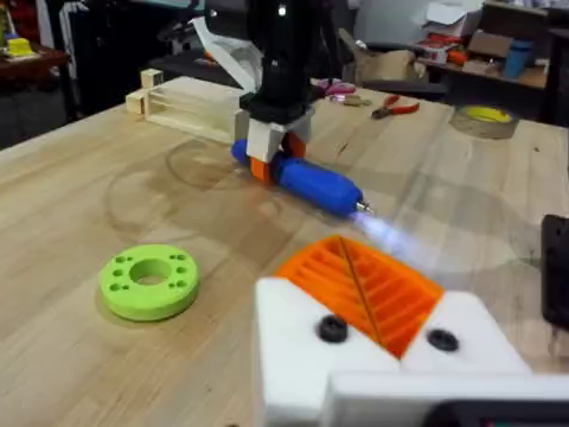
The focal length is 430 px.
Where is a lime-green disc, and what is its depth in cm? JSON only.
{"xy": [148, 276], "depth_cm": 41.2}
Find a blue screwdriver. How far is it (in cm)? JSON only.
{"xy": [317, 184], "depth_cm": 51.7}
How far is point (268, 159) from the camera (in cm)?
53.6
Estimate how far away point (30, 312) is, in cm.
37.4
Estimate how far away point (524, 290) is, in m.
0.42
